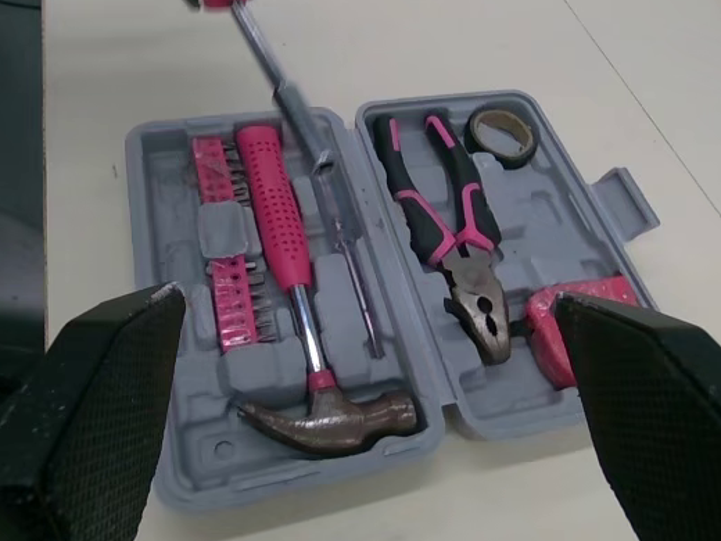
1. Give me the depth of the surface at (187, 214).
279 millimeters
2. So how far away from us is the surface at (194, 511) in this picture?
204 millimeters
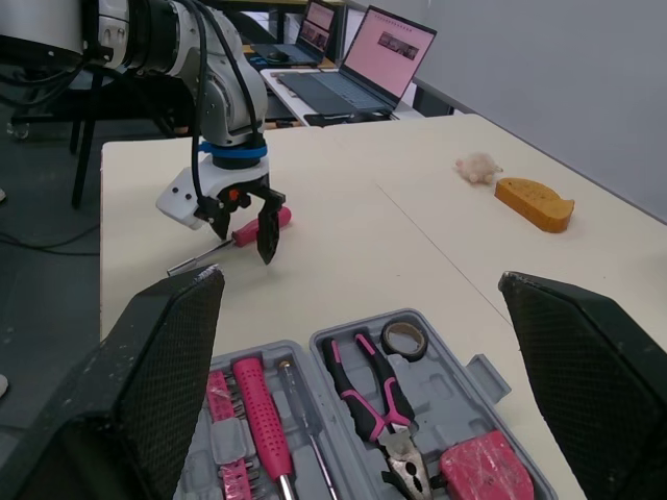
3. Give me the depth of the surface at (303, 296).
434 millimeters
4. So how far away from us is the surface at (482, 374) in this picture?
348 millimeters
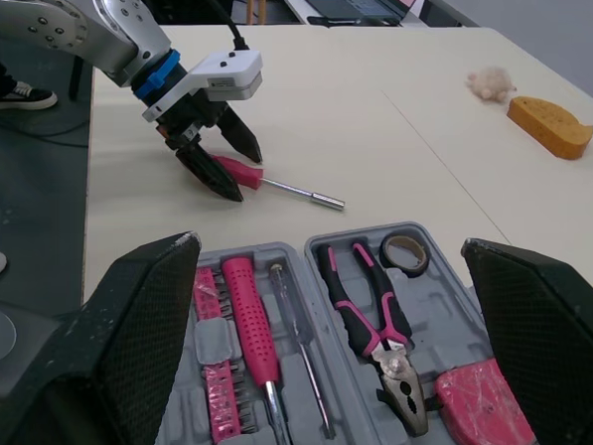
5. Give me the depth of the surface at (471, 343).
289 millimeters
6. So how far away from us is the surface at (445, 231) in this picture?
385 millimeters
